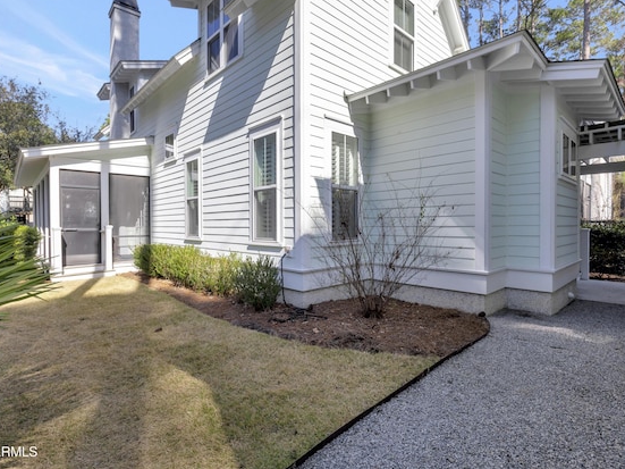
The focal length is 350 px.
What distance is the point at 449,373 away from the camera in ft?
11.0

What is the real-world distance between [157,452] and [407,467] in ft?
5.05

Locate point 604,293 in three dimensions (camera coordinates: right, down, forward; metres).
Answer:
(5.64, 1.14, 6.78)

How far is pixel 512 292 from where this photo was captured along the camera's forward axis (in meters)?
5.50

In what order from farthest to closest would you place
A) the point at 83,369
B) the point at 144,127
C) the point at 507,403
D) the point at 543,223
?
1. the point at 144,127
2. the point at 543,223
3. the point at 83,369
4. the point at 507,403

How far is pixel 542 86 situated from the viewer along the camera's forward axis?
5135 millimetres

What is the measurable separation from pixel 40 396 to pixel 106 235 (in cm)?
707

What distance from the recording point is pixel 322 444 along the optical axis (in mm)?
2271

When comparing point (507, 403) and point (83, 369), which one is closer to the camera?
point (507, 403)

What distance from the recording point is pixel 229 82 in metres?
6.99

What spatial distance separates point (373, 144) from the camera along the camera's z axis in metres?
6.39

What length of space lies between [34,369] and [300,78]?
4.86 metres

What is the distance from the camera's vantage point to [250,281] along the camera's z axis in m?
5.50

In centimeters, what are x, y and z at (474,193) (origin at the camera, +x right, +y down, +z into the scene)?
(234, -59, 504)

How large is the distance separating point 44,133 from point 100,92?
22.0ft

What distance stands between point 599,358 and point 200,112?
8.22 metres

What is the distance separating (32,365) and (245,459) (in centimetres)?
288

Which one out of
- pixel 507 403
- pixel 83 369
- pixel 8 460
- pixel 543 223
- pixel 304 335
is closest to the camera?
pixel 8 460

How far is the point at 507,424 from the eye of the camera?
2521 mm

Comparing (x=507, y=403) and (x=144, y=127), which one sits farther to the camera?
(x=144, y=127)

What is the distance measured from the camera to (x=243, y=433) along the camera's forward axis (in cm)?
237

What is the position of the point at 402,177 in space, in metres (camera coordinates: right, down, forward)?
(1.52, -0.97, 5.95)

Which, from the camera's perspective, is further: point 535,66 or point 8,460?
point 535,66
